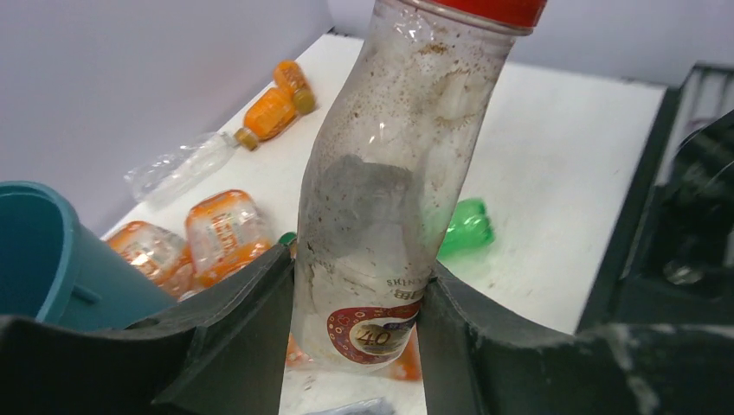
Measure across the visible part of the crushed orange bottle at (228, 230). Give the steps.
Real size ≈ 9.9 cm
Edge pixels: (191, 251), (259, 214)
Size in the image = √((259 - 191)² + (251 - 214)²) = 77 px
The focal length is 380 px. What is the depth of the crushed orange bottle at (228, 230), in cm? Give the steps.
Distance = focal length · real size / size in the image = 380 · 9.9 / 77 = 48.9 cm
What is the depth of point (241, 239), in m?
0.497
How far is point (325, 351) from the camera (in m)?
0.128
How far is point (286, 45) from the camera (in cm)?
84.0
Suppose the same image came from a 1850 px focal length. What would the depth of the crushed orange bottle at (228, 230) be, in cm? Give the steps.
Distance = focal length · real size / size in the image = 1850 · 9.9 / 77 = 237.9 cm
